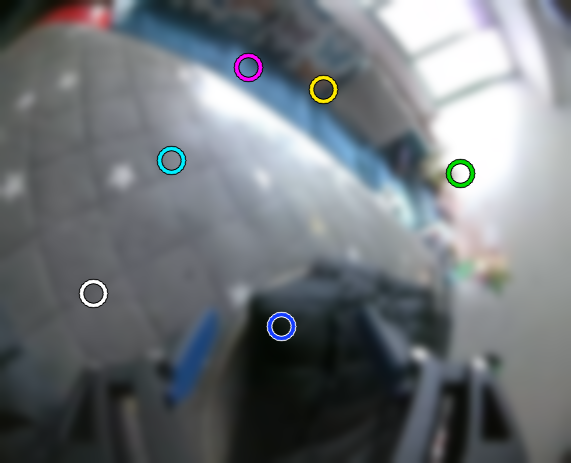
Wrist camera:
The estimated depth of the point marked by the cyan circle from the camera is 14.8 centimetres.
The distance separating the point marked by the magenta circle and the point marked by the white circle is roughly 104.7 centimetres.
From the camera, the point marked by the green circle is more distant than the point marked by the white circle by 151.9 centimetres.
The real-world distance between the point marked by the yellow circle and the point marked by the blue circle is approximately 150.1 centimetres.
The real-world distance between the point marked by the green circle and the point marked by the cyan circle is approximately 227.2 centimetres.
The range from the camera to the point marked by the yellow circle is 125.6 centimetres.
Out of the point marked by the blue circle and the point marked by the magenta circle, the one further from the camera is the point marked by the magenta circle.
